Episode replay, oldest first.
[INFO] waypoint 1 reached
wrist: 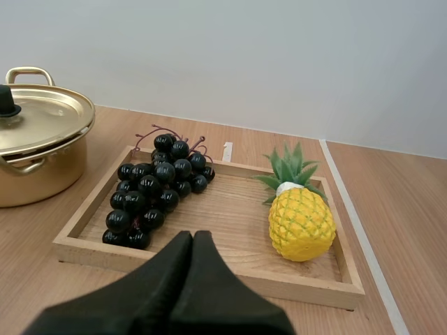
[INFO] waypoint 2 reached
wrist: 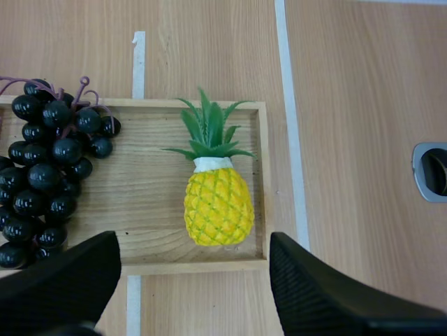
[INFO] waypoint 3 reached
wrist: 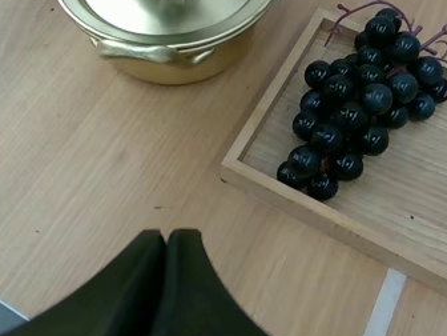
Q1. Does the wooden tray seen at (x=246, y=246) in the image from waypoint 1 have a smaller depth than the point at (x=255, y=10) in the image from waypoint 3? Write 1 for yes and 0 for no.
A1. 1

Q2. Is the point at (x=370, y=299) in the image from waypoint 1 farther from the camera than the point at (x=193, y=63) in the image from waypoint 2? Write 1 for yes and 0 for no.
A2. 0

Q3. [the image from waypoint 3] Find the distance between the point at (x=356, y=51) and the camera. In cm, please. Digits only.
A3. 40.7

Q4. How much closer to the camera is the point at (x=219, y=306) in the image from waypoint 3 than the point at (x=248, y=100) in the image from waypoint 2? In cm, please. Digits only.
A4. 21.3

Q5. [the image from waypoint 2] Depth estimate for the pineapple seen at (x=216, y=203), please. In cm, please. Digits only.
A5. 20.6

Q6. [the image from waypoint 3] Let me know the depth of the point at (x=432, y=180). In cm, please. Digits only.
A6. 36.1

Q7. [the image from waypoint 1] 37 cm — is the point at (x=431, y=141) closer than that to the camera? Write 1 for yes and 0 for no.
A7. 0

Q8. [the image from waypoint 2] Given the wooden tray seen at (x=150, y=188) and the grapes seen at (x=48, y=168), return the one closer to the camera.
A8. grapes

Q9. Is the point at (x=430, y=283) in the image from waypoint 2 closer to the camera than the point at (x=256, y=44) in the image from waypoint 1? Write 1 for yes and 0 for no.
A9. 1

